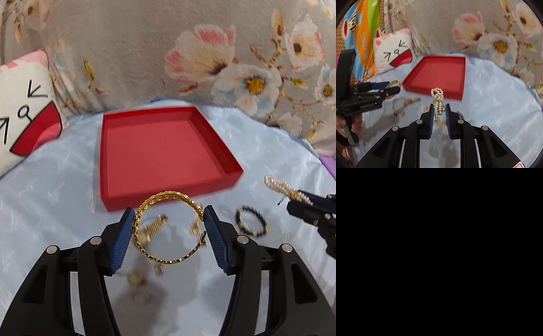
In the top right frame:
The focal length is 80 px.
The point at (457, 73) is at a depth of 37.4 centimetres.
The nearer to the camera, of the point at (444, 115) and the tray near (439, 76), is the point at (444, 115).
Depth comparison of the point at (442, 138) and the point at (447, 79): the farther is the point at (447, 79).
